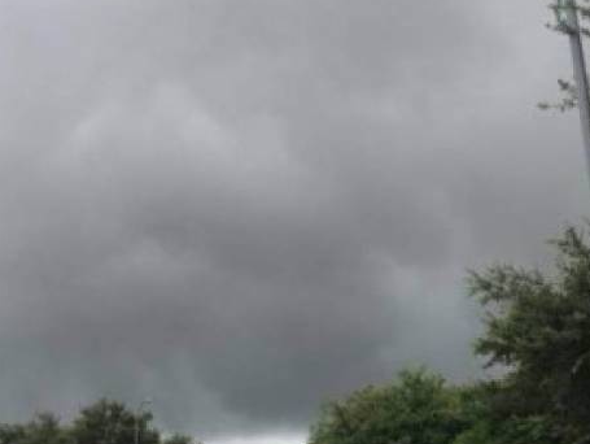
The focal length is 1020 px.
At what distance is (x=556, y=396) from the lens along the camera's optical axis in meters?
25.1

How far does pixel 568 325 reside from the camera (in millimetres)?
24577

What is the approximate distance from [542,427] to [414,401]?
18456mm

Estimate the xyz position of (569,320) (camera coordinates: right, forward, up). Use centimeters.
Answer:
(648, 2454, -230)

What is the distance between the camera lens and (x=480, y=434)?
37090 mm

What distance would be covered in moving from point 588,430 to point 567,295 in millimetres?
3309

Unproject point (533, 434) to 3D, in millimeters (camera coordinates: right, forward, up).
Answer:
(7311, 32047, -6494)

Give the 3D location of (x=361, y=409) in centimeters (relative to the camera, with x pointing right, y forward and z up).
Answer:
(311, 4908, -887)

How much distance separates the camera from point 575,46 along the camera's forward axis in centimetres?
1079

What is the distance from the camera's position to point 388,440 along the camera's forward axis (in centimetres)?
4689

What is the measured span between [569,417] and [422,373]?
24406 mm

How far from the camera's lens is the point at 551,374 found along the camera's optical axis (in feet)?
82.4

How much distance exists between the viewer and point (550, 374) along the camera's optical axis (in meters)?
25.2

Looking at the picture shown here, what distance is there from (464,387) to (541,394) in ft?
71.7

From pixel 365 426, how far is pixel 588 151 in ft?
126

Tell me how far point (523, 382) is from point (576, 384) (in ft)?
6.00

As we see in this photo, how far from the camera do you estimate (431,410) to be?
4701 centimetres

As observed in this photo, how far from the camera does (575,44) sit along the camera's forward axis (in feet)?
35.4
